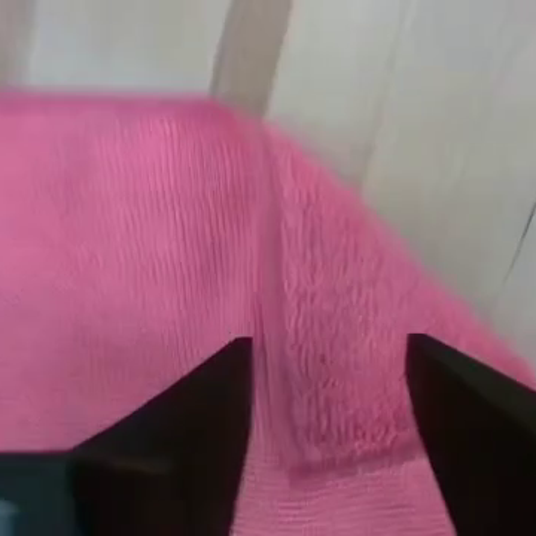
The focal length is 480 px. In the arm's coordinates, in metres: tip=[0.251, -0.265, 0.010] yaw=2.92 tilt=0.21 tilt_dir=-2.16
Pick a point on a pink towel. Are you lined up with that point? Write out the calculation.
Pink towel: pixel (55, 238)
Spot straight below the gripper: (319, 340)
Gap right in the picture: about -0.063 m
Gap up in the picture: about 0.026 m
Picture right, in the arm's axes = (cos(yaw), sin(yaw)) = (cos(2.92), sin(2.92)) = (-0.976, 0.220)
Picture up, in the arm's axes = (-sin(yaw), cos(yaw)) = (-0.220, -0.976)
Move = gap right * picture right + gap up * picture up = -0.063 * (-0.976, 0.220) + 0.026 * (-0.220, -0.976) = (0.056, -0.039) m
Goal = tip + move = (0.251, -0.265) + (0.056, -0.039) = (0.307, -0.304) m
Distance to move = sqrt(0.056^2 + (-0.039)^2) = 0.068 m
Lined up (within 0.02 m)? 0.068 >= 0.02, so no
